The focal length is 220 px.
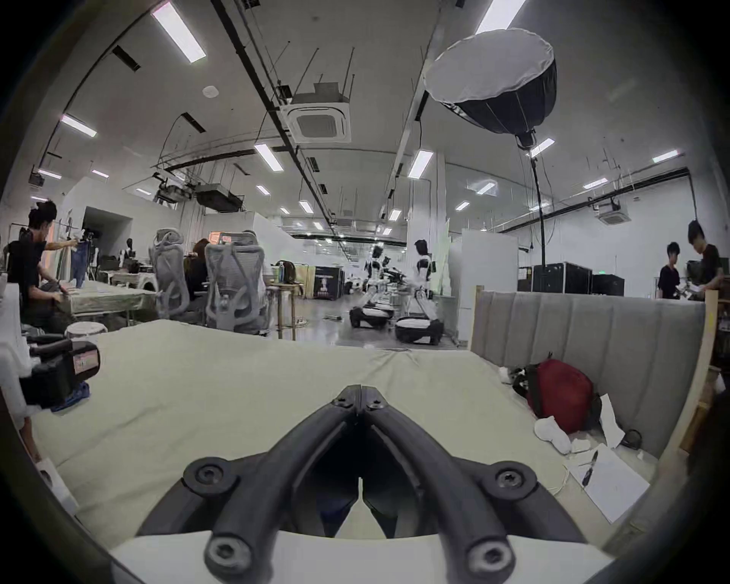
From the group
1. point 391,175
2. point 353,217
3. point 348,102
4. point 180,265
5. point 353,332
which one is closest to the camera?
point 180,265

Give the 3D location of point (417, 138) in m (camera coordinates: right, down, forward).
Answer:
(1.357, -4.002, 4.621)

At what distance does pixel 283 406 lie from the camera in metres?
0.48

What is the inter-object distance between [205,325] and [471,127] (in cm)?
623.5

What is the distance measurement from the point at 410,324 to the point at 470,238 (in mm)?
1567

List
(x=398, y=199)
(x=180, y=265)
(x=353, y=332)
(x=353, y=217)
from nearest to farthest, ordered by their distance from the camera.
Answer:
(x=180, y=265) → (x=353, y=332) → (x=398, y=199) → (x=353, y=217)

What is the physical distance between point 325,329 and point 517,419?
128.80 inches

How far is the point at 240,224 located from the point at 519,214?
379.86 inches

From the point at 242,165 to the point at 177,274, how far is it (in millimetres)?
6416

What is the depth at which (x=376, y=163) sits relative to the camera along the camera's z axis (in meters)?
5.91

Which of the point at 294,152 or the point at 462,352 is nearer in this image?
the point at 462,352

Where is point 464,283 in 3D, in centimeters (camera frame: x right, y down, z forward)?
(146.3, -13.8, 299.3)

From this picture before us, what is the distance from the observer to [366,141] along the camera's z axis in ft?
16.46

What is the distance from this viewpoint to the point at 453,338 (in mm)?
3158

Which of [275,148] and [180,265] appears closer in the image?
[180,265]

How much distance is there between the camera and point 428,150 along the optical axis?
3.39 metres

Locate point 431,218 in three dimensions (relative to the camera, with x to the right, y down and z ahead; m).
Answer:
(1.909, -2.109, 5.799)

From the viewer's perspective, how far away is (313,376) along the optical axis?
2.271ft

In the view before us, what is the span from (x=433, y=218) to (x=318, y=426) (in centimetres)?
643.8

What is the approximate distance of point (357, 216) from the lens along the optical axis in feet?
25.99

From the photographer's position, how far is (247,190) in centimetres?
628.6

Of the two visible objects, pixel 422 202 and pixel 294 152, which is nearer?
pixel 294 152

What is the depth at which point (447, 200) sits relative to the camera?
20.521 ft
